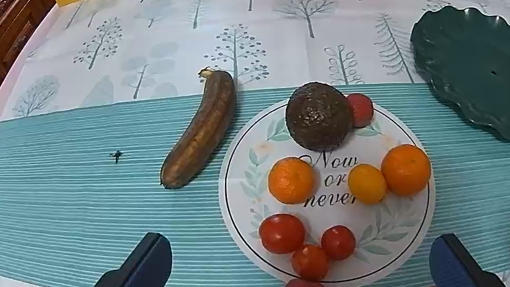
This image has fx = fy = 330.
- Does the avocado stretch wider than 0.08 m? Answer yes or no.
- No
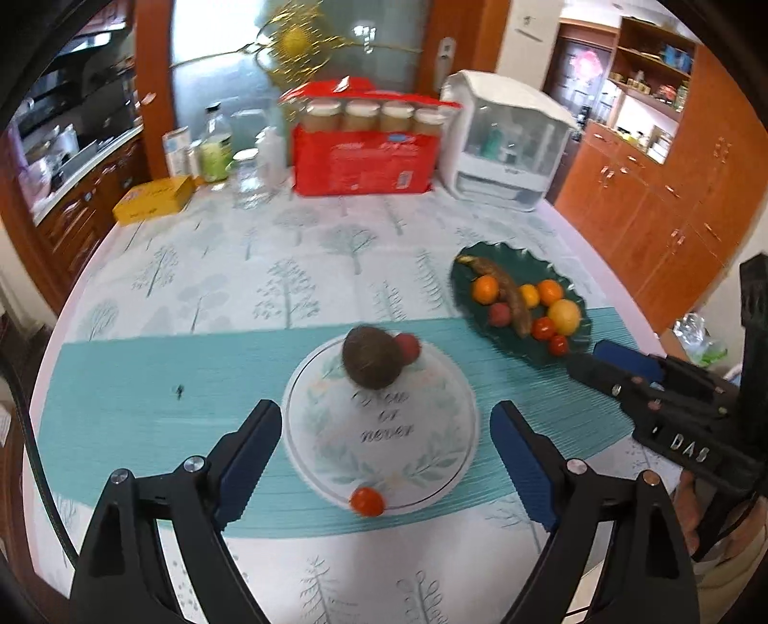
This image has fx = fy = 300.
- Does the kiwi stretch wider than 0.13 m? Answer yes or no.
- No
